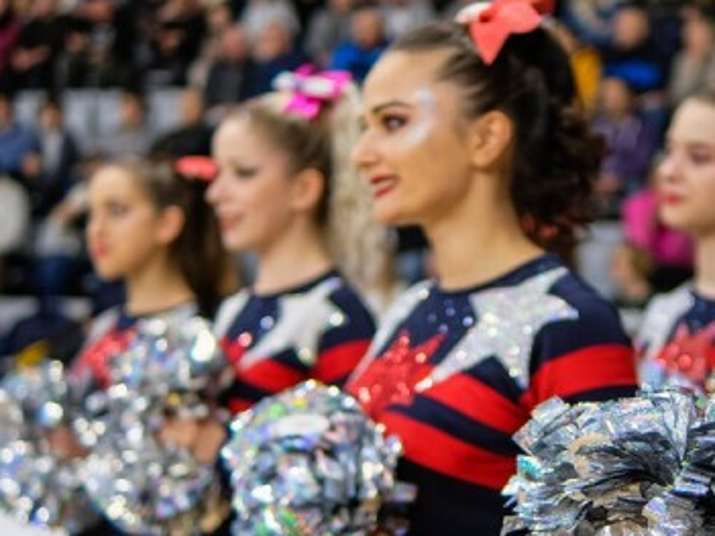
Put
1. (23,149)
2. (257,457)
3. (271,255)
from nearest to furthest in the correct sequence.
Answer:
(257,457) < (271,255) < (23,149)

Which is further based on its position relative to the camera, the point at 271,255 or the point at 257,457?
the point at 271,255

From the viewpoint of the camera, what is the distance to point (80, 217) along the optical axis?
787 cm

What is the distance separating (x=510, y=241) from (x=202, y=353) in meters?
0.67

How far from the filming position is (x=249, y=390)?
254 cm

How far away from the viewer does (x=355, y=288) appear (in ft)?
9.10

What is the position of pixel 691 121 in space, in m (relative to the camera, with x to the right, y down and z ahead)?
(0.67, -0.30, 3.04)

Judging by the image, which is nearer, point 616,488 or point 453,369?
point 616,488

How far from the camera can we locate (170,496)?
2382 millimetres

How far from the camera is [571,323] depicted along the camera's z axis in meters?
1.81

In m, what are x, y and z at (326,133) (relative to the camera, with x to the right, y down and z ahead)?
(-0.05, -0.25, 2.83)

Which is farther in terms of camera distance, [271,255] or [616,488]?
[271,255]

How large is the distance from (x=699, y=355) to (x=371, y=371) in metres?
1.05

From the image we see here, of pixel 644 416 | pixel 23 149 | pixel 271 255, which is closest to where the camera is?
pixel 644 416

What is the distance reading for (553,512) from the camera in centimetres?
110

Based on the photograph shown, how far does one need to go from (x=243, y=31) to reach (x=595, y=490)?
7898 mm

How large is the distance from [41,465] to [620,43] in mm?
5211

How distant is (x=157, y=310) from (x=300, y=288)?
1.56 ft

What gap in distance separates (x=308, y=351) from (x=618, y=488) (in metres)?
1.51

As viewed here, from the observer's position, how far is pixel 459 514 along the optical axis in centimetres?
180

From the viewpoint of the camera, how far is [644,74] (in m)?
7.24

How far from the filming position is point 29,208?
8723 millimetres

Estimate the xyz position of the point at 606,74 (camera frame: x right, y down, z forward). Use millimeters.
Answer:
(1208, -942, 7369)
